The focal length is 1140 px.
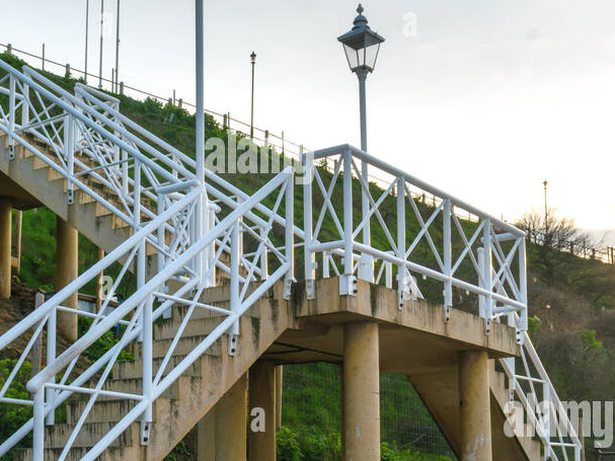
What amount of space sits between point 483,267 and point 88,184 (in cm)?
616

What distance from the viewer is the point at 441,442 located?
25.4 meters

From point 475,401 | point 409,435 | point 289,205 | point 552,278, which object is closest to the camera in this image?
point 289,205

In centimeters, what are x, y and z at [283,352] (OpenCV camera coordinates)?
(-30, 148, 1399)

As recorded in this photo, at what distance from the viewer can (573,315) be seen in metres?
49.3

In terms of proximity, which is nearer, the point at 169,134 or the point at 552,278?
the point at 169,134

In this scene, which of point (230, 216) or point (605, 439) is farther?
point (605, 439)

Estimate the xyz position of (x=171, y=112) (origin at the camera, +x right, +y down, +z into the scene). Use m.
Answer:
(-5.67, -4.91, 47.42)

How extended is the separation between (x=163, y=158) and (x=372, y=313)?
562 cm

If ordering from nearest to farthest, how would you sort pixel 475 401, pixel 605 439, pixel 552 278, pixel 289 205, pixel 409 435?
pixel 289 205 → pixel 475 401 → pixel 409 435 → pixel 605 439 → pixel 552 278

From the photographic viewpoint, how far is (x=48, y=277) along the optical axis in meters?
22.5

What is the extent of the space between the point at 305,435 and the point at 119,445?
991 cm

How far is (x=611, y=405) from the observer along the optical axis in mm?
41269

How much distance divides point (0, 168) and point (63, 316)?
107 inches

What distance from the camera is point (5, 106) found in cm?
3404

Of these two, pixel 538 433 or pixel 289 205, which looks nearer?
pixel 289 205

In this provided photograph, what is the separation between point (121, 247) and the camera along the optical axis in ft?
35.4

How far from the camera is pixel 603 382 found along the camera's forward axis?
41.0 metres

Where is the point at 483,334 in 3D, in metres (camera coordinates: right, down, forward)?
(2.15, 1.27, 14.09)

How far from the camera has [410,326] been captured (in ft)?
41.1

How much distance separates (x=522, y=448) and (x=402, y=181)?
159 inches

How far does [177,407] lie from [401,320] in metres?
3.18

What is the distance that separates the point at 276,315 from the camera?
1164 centimetres
